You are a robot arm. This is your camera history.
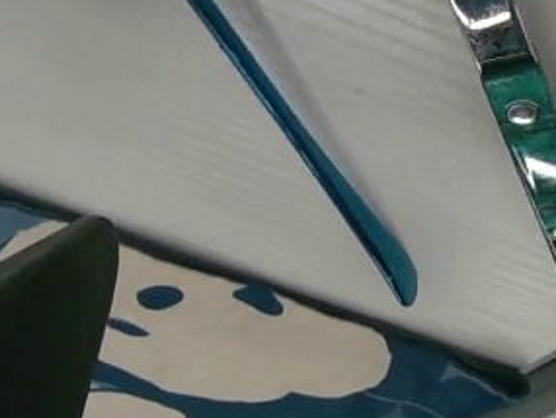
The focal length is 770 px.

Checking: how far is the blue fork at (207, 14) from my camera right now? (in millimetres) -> Approximately 156 mm.
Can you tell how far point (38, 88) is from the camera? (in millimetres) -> Roughly 189 mm.
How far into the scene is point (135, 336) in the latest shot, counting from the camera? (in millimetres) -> That's 288 mm.
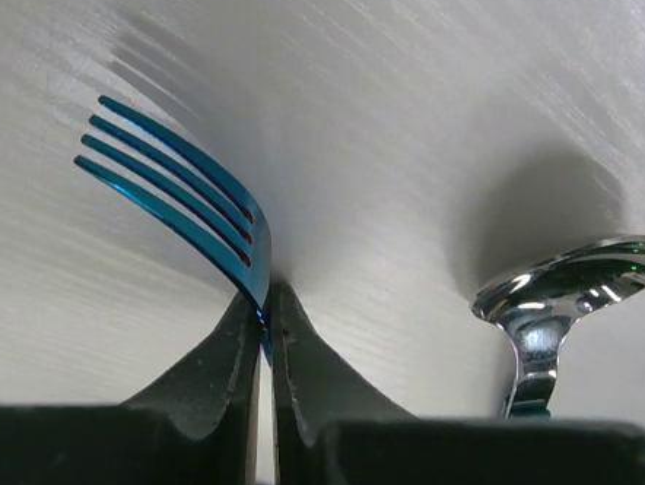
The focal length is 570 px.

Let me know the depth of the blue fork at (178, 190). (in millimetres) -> Roughly 109 mm.
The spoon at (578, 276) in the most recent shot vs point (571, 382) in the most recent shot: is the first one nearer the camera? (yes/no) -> Yes.
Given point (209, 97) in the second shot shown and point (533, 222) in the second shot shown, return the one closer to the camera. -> The nearer one is point (209, 97) in the second shot shown.
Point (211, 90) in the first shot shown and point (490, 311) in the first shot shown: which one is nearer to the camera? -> That's point (211, 90) in the first shot shown.
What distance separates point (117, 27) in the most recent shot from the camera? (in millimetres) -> 91 mm or so.
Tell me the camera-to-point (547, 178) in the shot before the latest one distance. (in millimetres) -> Its depth is about 169 mm.
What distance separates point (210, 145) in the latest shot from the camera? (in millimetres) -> Looks like 111 mm.
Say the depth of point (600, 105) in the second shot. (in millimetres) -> The camera is 112 mm from point (600, 105) in the second shot.
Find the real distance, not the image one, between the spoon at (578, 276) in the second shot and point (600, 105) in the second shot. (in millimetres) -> 41 mm
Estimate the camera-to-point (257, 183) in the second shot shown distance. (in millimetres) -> It's about 119 mm away.
